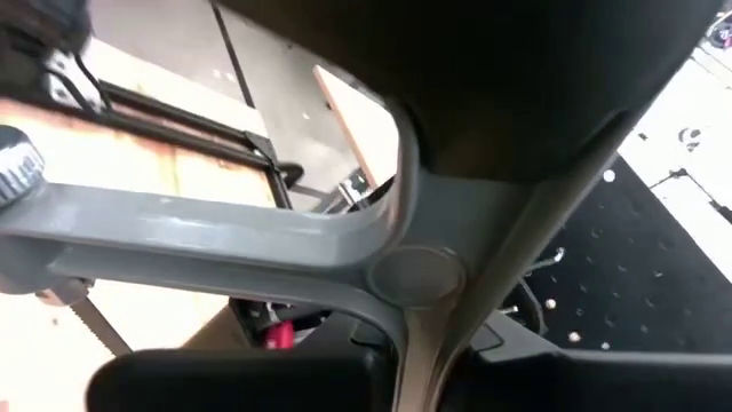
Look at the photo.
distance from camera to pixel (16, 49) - 38.8 centimeters
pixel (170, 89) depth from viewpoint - 62.9 centimeters
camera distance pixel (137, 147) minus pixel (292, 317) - 22.0 centimeters
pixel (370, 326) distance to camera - 6.5 centimeters
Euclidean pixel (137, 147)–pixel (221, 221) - 53.9 centimeters
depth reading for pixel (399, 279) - 6.4 centimeters
